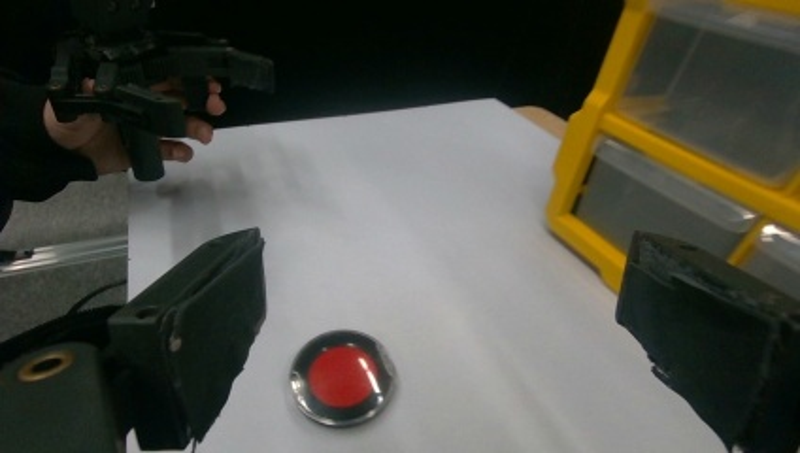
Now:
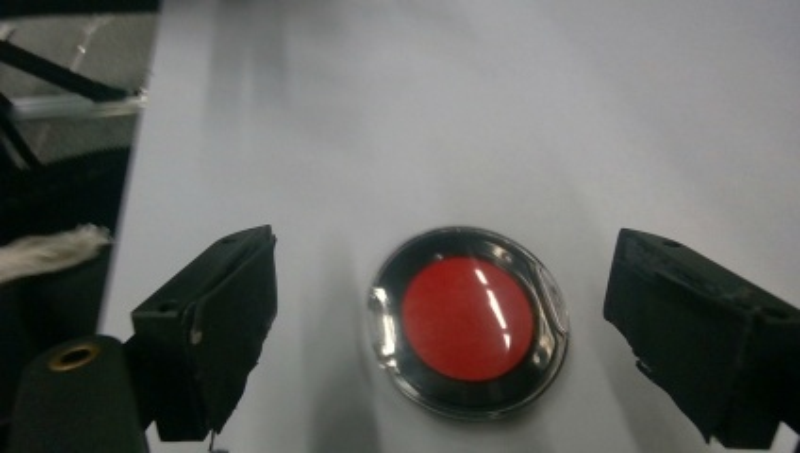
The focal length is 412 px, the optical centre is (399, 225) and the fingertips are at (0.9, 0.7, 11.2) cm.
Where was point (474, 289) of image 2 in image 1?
[346, 362]
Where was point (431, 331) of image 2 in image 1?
[324, 385]
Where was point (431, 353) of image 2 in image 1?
[325, 396]
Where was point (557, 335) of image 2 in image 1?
[388, 377]
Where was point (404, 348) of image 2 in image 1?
[311, 395]
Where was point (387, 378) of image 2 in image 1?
[302, 413]
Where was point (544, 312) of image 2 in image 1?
[381, 367]
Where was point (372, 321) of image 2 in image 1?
[293, 386]
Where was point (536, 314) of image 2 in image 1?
[378, 369]
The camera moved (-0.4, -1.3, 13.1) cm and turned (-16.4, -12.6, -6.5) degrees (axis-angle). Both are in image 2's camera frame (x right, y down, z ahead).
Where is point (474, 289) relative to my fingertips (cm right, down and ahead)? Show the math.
Match in image 1: (346, 362)
Lens distortion: small
Corrected for the turn = (346, 362) rotated by (16.4, 12.6, 6.5) degrees = (430, 237)
Parallax in y = 237 − 289 = -52 px
Pixels from centre = 237 − 225 = 12 px
Depth = (focal length × move down − pixels from centre × move ahead) / parallax = (412 × (-1.3) − 12 × 13.1) / (-52) = (-535.6 − 157.2) / (-52) = -692.8 / (-52) = 13.3 cm
Right of the camera = (x − centre x) × depth / focal length = (474 − 399) × 13.3 / 412 = 2.4 cm
Down from the camera = (y − centre y) × depth / focal length = (289 − 225) × 13.3 / 412 = 2.1 cm
Offset = (right, down, depth) − fingertips = (2.4, 2.1, 13.3) − (0.9, 0.7, 11.2) = (1.5, 1.4, 2.1) cm
Is that point where the fingertips would close? no
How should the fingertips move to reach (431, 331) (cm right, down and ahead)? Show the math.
Match in image 1: (324, 385)
Lens distortion: small
Corrected for the turn = (324, 385) rotated by (16.4, 12.6, 6.5) degrees = (408, 254)
Parallax in y = 254 − 331 = -77 px
Pixels from centre = 254 − 225 = 29 px
Depth = (focal length × move down − pixels from centre × move ahead) / parallax = (412 × (-1.3) − 29 × 13.1) / (-77) = (-535.6 − 379.9) / (-77) = -915.5 / (-77) = 11.9 cm
Right of the camera = (x − centre x) × depth / focal length = (431 − 399) × 11.9 / 412 = 0.9 cm
Down from the camera = (y − centre y) × depth / focal length = (331 − 225) × 11.9 / 412 = 3.1 cm
Offset = (right, down, depth) − fingertips = (0.9, 3.1, 11.9) − (0.9, 0.7, 11.2) = (0.0, 2.4, 0.7) cm
Is that point where the fingertips would close? no
